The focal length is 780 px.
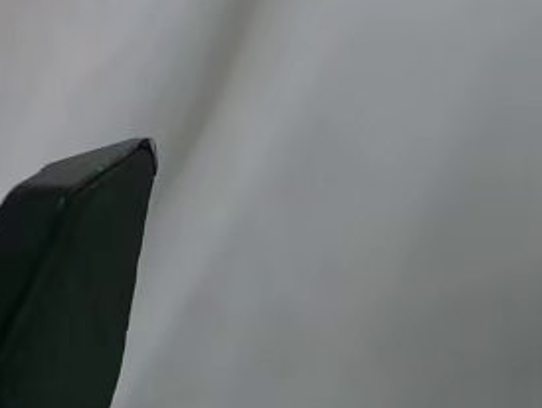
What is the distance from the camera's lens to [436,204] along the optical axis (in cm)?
17.1

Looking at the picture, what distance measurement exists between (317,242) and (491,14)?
7.3cm

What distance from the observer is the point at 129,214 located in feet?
0.319

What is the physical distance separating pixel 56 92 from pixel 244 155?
1.93 inches

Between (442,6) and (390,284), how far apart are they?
0.241 feet

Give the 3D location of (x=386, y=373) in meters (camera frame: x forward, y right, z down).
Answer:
(0.160, 0.023, 0.034)

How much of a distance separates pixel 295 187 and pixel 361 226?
0.058 ft

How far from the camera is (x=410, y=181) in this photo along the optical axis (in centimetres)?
17.5

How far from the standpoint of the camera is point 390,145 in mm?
179

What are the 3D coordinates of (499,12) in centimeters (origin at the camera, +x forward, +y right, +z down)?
(18.7, 5.7, -4.8)

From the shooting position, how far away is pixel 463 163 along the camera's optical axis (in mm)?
174

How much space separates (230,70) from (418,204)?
0.059 meters

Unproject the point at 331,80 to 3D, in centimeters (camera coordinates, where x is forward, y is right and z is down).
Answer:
(18.9, 1.5, -3.1)

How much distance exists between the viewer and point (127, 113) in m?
0.186

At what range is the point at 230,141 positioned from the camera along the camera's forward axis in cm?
18.6

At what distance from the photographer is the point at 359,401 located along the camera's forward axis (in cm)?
15.9

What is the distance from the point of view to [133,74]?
189mm

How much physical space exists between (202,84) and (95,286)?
4.53 inches

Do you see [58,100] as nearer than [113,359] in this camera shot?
No

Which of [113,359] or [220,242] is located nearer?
[113,359]
